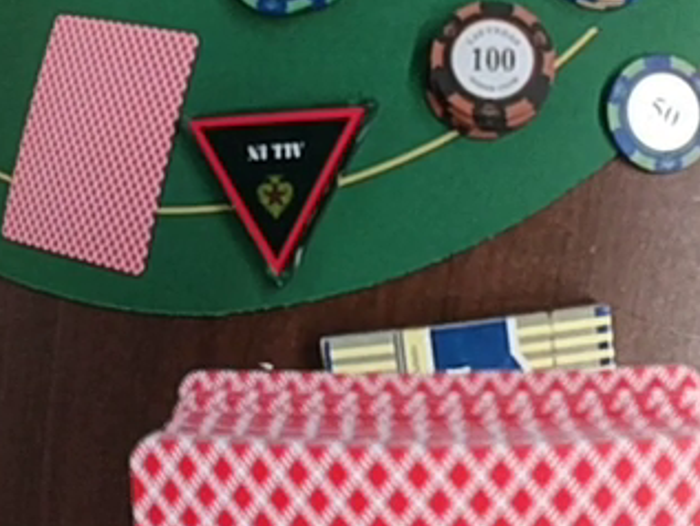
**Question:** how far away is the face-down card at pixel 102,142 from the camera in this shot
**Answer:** 26.1 centimeters

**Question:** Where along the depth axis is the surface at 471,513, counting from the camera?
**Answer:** 6.7 centimeters

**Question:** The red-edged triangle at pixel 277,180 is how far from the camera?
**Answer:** 24.1 centimeters

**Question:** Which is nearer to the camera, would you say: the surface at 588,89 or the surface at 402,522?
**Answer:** The surface at 402,522

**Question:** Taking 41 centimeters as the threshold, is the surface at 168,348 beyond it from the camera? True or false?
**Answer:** False

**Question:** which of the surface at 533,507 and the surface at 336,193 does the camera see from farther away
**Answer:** The surface at 336,193

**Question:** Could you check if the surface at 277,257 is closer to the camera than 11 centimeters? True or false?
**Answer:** False

